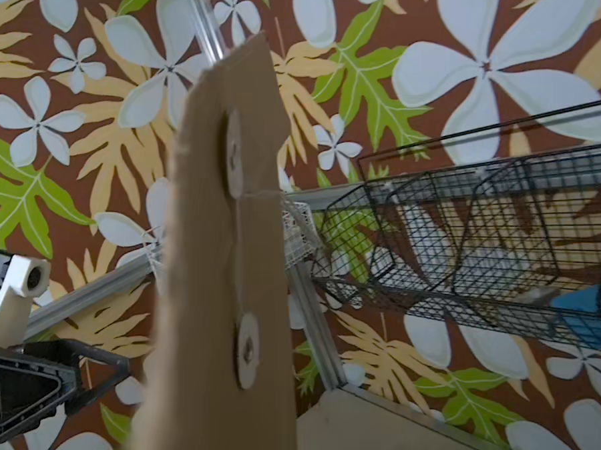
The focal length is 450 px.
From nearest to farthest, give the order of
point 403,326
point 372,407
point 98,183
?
point 98,183 < point 403,326 < point 372,407

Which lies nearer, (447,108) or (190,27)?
(447,108)

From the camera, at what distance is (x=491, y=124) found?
57.3cm

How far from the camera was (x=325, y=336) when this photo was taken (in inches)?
39.73

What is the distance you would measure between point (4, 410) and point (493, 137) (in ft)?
1.828

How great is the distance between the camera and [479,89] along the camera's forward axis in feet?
1.855

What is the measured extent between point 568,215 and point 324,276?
0.457m

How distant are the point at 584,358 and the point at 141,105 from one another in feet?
2.383

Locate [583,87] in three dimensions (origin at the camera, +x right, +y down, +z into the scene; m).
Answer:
(0.247, -0.117, 0.499)

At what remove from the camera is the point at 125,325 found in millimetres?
767

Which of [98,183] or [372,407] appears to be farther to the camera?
[372,407]

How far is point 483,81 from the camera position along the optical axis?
0.559m

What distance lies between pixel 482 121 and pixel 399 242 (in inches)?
8.73

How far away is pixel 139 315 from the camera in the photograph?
2.578 feet

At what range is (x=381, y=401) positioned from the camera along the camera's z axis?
36.49 inches

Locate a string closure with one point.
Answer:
[248,353]

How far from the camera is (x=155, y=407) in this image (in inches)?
2.84

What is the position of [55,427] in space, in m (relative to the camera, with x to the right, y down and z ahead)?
(-0.418, 0.326, 0.684)
